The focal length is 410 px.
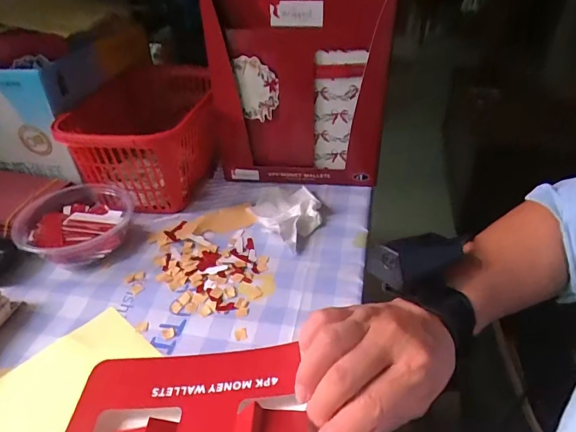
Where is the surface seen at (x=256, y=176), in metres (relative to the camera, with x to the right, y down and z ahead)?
(-0.041, -0.051, 0.533)

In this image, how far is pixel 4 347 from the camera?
350 mm

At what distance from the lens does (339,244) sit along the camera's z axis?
43.9cm

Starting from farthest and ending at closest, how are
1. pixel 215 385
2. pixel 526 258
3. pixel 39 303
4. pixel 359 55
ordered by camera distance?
pixel 359 55 → pixel 39 303 → pixel 526 258 → pixel 215 385

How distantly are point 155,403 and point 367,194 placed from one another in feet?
1.138

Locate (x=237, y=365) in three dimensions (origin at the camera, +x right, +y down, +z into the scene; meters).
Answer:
(-0.037, 0.110, 0.302)

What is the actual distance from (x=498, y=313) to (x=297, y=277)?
0.176 m

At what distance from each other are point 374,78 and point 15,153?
446mm

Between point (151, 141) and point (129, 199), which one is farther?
point (129, 199)

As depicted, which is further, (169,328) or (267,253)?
(267,253)

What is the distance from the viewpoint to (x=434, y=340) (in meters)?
0.269

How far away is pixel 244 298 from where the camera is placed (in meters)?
0.382

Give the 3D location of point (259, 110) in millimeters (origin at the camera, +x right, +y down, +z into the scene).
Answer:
(-32, -122, 476)

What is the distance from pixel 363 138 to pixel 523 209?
195mm

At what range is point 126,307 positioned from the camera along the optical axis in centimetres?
37.9

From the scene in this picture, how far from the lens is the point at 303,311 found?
369mm

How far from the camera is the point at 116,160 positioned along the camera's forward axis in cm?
44.0

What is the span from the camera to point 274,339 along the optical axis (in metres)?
0.346

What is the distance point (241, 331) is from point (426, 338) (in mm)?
156

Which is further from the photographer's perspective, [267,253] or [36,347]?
[267,253]

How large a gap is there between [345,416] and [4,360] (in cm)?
28.6

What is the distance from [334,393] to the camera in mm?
244

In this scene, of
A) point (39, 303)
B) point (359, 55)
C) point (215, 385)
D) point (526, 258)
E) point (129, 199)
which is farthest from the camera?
point (129, 199)
